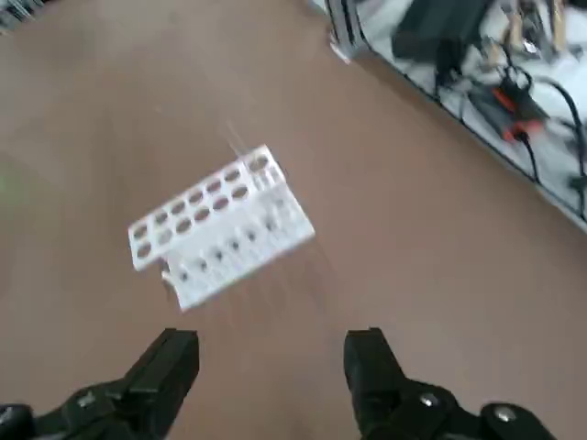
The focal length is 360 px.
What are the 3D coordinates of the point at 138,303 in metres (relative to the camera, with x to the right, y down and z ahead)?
(-0.241, 0.122, 0.537)

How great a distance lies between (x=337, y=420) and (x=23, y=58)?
1.488 metres

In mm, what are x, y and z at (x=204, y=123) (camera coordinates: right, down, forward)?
(-181, -199, 701)

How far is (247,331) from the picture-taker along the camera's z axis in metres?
0.458

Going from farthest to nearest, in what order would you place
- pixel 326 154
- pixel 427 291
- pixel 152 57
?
pixel 152 57, pixel 326 154, pixel 427 291

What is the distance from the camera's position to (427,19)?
593mm

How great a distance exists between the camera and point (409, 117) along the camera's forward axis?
54.7 centimetres

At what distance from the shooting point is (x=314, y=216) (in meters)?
0.512

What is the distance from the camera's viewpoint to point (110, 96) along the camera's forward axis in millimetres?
877

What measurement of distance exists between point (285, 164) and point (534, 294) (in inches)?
14.98

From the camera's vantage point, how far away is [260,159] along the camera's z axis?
469mm

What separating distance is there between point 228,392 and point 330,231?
0.793 feet

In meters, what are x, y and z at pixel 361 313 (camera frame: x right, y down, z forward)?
(0.078, 0.108, 0.423)

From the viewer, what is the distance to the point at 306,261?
481 mm

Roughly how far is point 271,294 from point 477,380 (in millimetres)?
255

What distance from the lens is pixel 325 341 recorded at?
421 mm

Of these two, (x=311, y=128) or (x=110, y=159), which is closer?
(x=311, y=128)

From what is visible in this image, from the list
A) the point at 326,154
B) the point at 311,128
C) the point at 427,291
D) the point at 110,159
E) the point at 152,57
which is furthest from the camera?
the point at 152,57

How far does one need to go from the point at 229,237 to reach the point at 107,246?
25.0 centimetres

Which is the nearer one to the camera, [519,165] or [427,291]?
[427,291]

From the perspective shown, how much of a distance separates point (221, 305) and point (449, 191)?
1.127ft

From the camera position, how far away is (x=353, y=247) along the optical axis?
1.539 ft
